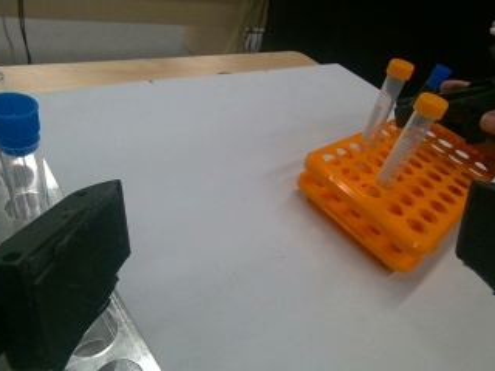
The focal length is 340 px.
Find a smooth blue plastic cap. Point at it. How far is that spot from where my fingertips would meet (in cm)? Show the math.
Where the fingertips would meet: at (285, 207), depth ≈ 11.4 cm
Smooth blue plastic cap: at (10, 107), depth ≈ 12.1 cm
Ahead = object depth - fingertip depth = 12.1 - 11.4 = 0.7 cm
Right of the fingertips ≈ -9.9 cm
Down from the fingertips ≈ -3.6 cm
Distance = √(ahead² + right² + down²) = √(0.7² + (-9.9)² + (-3.6)²) = 10.6 cm
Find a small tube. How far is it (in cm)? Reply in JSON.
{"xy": [430, 104], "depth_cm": 23.8}
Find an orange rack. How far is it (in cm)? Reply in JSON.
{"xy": [399, 220], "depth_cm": 26.0}
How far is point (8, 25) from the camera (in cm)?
125.5
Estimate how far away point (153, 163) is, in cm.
31.0
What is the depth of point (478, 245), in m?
0.09
